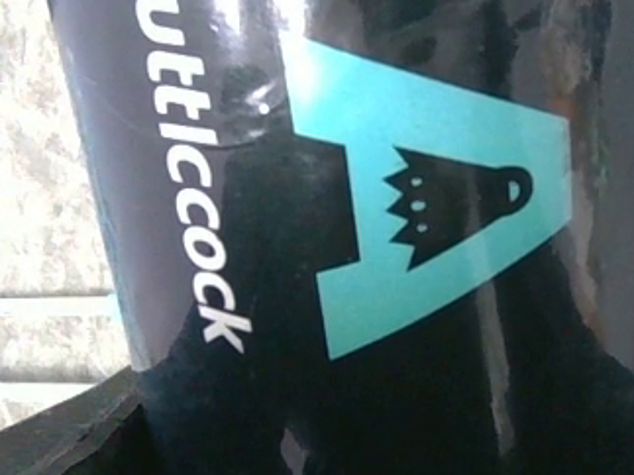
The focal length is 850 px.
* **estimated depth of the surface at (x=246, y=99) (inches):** 2.8
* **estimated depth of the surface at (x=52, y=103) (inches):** 14.7
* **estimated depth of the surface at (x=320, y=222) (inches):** 2.9
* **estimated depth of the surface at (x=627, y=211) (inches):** 3.1
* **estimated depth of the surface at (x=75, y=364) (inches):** 14.2
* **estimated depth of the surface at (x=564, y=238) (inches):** 2.9
